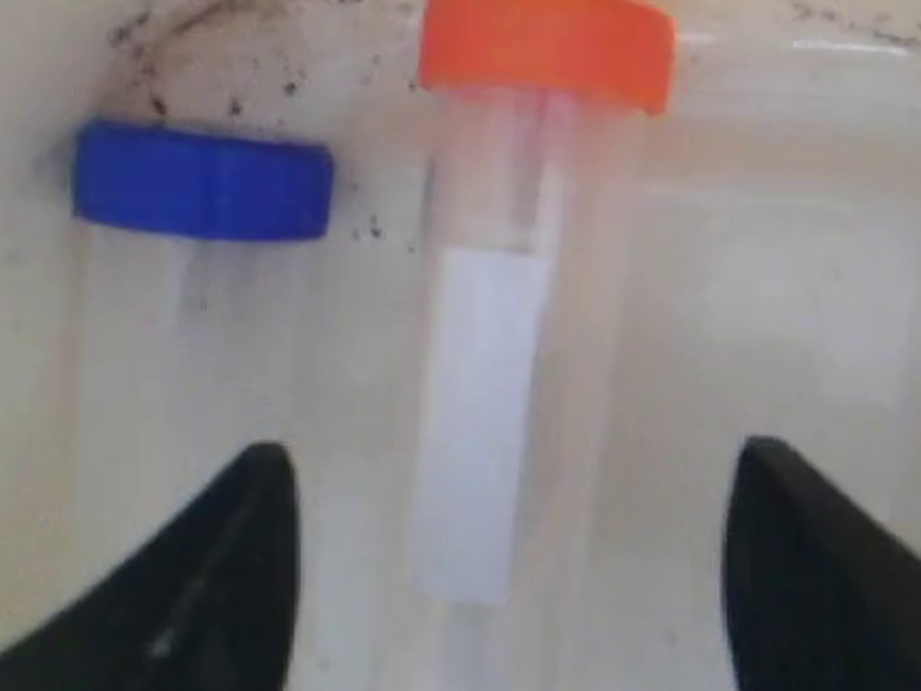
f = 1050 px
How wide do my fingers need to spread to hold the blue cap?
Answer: 1.5 cm
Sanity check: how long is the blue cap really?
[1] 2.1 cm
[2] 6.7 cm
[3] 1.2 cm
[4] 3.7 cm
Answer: 4
